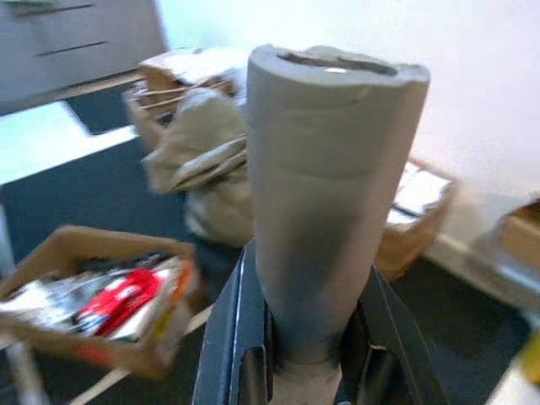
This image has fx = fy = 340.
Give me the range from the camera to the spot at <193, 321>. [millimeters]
978 millimeters

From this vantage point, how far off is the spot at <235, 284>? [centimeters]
7.5 centimeters

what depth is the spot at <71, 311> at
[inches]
35.7 inches

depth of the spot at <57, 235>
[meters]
1.050 meters

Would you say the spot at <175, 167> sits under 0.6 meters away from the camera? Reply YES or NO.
NO

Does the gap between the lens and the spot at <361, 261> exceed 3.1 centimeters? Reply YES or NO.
YES

